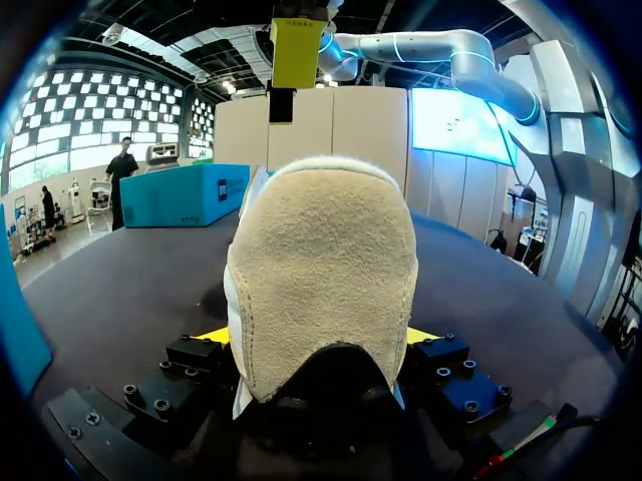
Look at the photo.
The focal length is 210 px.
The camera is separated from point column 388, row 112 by 182 cm.
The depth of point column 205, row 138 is 544 cm.
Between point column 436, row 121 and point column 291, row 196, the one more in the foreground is point column 291, row 196.
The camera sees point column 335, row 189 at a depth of 6 cm.
